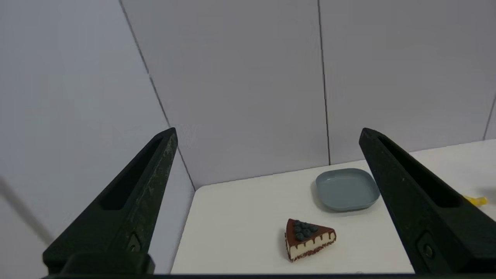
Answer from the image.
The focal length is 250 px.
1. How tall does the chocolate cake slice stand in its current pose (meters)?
It stands 0.052 metres high.
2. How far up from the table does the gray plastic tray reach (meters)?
Its top is 0.016 metres up.
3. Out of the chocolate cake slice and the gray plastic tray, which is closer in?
The chocolate cake slice is the nearer one.
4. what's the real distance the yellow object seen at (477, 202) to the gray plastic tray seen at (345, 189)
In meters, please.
That's roughly 0.239 metres.
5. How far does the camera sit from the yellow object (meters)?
About 0.474 metres.
